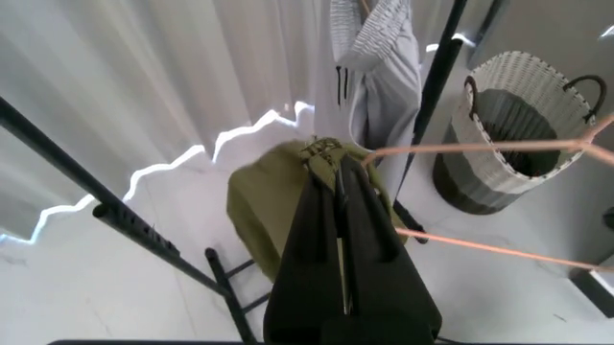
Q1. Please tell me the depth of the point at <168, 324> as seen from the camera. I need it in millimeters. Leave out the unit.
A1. 1090

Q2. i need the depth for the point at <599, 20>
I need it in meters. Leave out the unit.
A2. 1.123

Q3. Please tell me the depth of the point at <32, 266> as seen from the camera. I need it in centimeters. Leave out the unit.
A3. 122.0

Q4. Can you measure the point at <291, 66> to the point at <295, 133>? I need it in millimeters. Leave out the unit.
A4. 309

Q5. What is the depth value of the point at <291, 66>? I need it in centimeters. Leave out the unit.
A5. 134.6

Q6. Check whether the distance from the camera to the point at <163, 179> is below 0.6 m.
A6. nope

